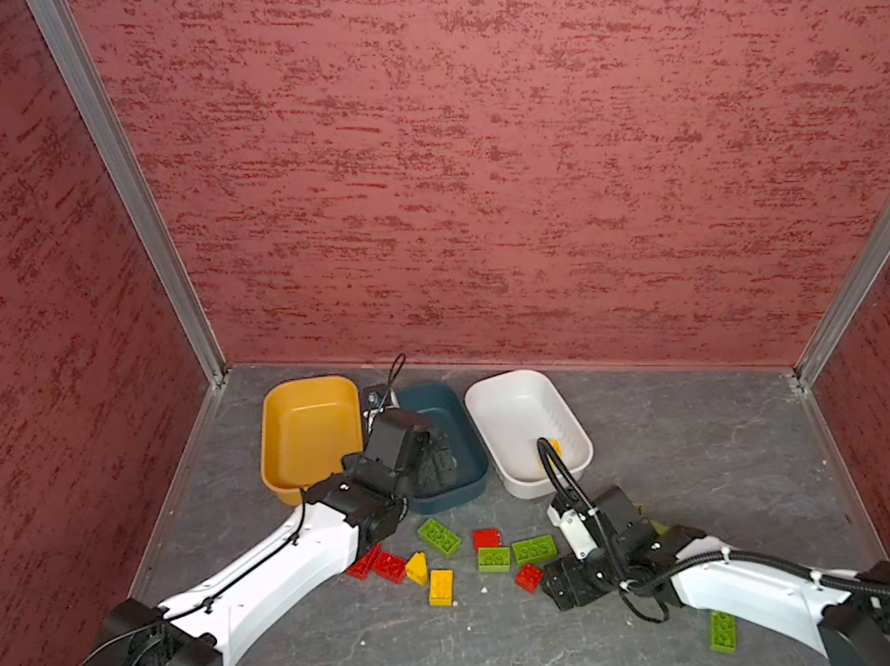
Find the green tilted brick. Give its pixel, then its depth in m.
(432, 530), 0.985 m
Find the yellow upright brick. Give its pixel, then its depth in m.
(441, 581), 0.942 m
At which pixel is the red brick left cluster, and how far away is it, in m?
(390, 569), 0.946 m
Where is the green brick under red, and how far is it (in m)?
(487, 558), 0.959 m
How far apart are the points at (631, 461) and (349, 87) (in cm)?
73.5
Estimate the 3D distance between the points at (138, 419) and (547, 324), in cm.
73.1
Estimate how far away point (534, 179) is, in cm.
95.9
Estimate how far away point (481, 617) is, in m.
0.913
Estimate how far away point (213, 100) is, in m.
0.872
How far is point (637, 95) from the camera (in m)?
0.858
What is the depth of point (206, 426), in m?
1.196
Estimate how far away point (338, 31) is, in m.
0.796
